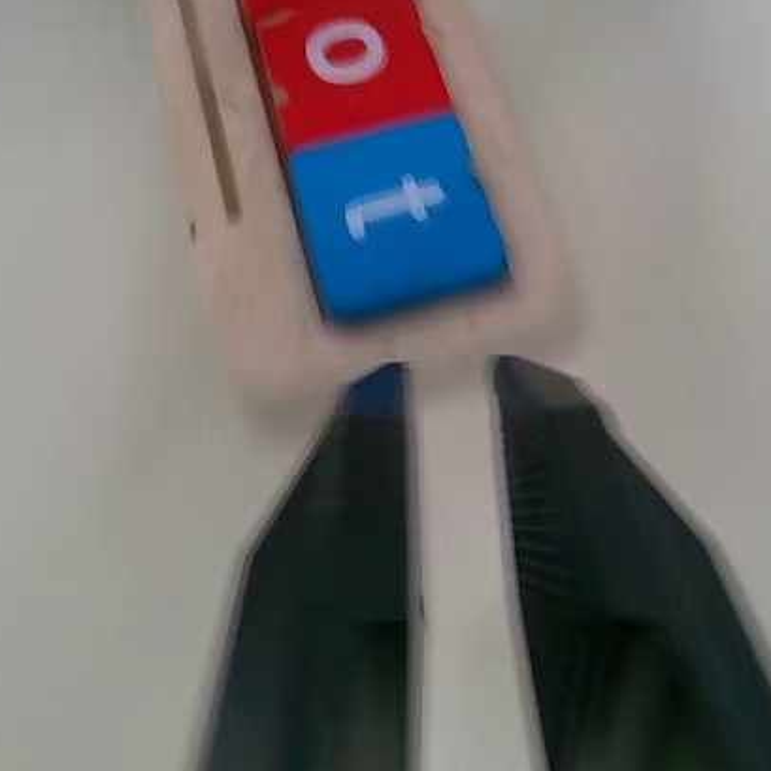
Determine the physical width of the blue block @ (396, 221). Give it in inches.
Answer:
Roughly 1.2 inches.
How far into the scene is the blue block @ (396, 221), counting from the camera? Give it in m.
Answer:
Roughly 0.118 meters.
